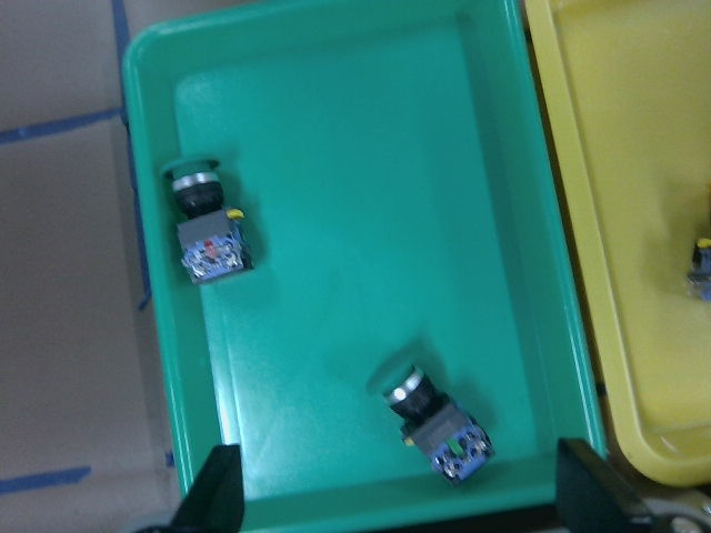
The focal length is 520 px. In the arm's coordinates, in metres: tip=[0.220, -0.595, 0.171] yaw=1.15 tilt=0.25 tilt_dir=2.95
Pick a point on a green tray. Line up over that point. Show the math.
Green tray: pixel (371, 127)
Going straight down, the gripper lands at: (394, 399)
Gap right in the image ≈ -0.010 m
Gap up in the image ≈ 0.173 m
Image right, in the arm's axes = (cos(yaw), sin(yaw)) = (cos(1.15), sin(1.15)) = (0.408, 0.913)
Image up, in the arm's axes = (-sin(yaw), cos(yaw)) = (-0.913, 0.408)
Move = gap right × image right + gap up × image up = -0.010 × (0.408, 0.913) + 0.173 × (-0.913, 0.408) = (-0.162, 0.061) m
Target = tip + move = (0.220, -0.595) + (-0.162, 0.061) = (0.058, -0.534) m
Distance to move = √((-0.162)² + 0.061²) = 0.173 m
Lined up before the move (within 0.02 m)? 0.173 ≥ 0.02, so no
